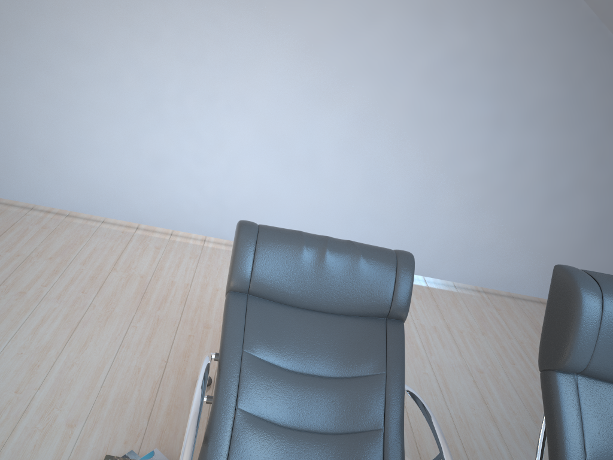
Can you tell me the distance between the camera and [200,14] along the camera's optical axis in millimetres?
3345

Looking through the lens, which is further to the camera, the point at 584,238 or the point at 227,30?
the point at 584,238

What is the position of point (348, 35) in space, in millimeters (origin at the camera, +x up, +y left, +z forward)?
(1258, -273, 3428)

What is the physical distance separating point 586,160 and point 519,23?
113cm

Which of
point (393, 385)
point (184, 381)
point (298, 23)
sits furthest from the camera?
point (298, 23)

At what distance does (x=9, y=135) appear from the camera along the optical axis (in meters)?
3.60

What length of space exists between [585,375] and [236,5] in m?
2.84

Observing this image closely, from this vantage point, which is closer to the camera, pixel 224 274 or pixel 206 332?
pixel 206 332

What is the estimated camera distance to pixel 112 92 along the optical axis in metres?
3.52

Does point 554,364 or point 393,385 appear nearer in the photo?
point 554,364

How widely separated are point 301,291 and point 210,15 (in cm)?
213

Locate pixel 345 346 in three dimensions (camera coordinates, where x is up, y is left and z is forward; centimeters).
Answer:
(-44, -15, 201)

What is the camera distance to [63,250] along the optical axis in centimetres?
342

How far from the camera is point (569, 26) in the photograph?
3461mm

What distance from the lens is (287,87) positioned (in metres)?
3.55

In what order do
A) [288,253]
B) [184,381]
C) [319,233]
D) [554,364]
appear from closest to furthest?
[554,364] → [288,253] → [184,381] → [319,233]

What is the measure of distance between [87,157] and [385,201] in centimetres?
214

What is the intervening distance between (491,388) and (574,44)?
2297 millimetres

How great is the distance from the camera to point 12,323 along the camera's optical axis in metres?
2.68

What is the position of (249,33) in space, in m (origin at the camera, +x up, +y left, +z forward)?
(1.26, 0.37, 3.40)

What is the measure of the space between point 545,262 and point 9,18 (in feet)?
13.6

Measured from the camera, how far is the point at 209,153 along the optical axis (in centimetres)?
371

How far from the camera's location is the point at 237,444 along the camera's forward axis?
5.63 feet
